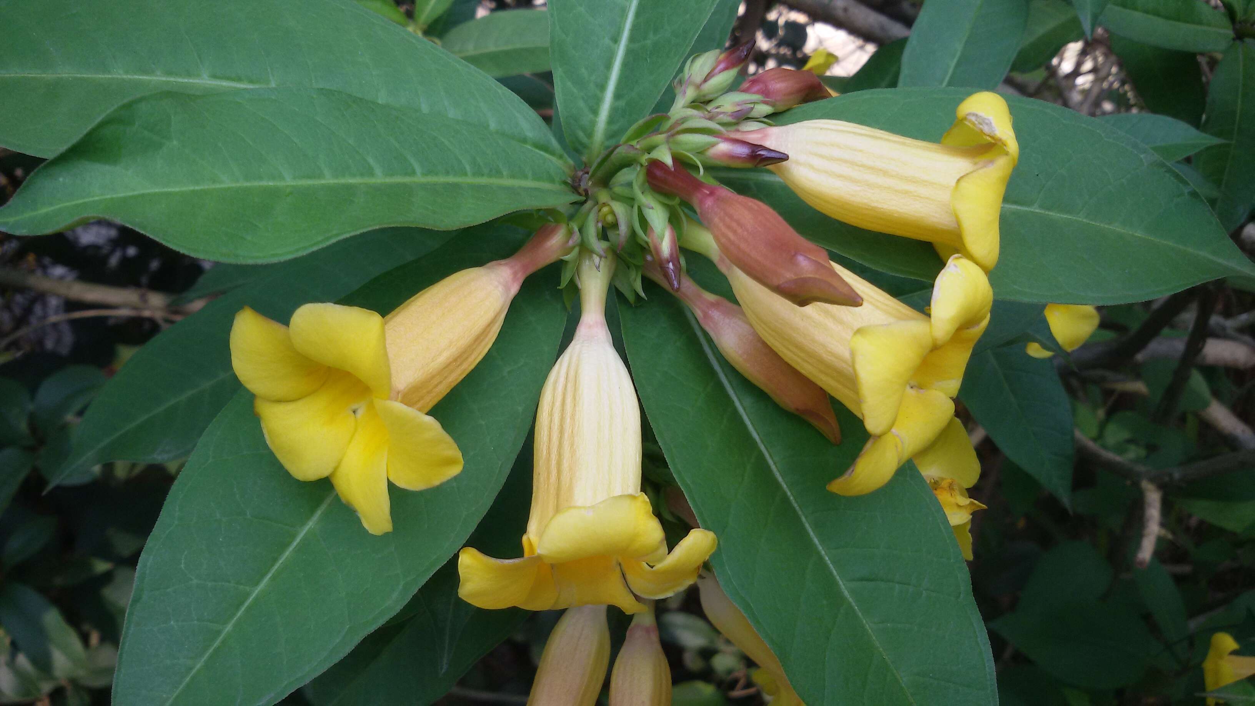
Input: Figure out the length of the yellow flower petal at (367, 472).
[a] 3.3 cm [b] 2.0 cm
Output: [b]
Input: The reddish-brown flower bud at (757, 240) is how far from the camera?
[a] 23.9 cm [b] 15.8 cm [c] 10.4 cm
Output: [b]
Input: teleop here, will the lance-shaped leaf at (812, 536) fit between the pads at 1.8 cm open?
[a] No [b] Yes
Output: [a]
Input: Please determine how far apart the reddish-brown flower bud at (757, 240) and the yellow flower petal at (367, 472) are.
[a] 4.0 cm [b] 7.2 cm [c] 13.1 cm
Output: [b]
